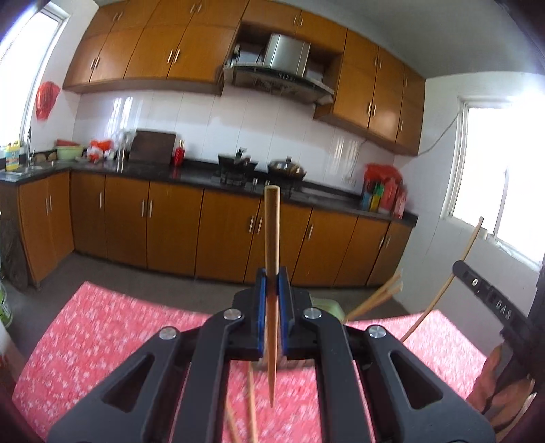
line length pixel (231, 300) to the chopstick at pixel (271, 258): 1.45 metres
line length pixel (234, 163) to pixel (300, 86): 0.79 metres
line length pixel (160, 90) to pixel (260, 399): 2.17 metres
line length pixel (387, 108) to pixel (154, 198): 2.13 metres
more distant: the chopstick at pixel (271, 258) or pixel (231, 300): Pixel (231, 300)
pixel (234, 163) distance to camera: 1.44 metres
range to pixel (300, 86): 1.36 metres
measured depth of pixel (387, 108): 1.56 metres
